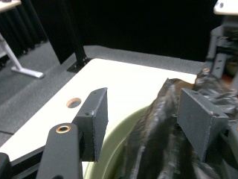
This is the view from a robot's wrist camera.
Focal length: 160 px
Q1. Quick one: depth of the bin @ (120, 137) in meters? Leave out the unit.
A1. 0.207

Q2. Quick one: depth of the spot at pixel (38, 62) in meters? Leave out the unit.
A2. 2.146

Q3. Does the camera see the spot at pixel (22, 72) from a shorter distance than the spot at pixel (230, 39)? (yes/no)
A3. no

